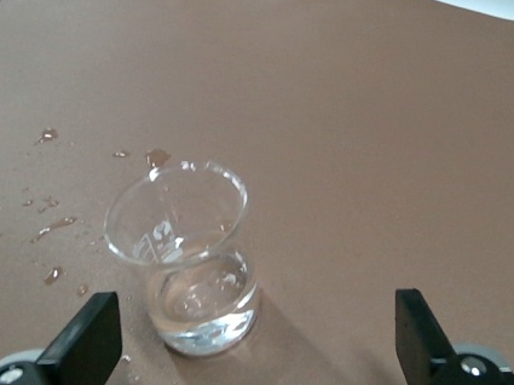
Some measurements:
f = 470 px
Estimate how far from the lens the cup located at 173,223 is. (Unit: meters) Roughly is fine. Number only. 0.22
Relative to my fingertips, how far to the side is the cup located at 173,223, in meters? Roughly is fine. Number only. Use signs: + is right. -0.04
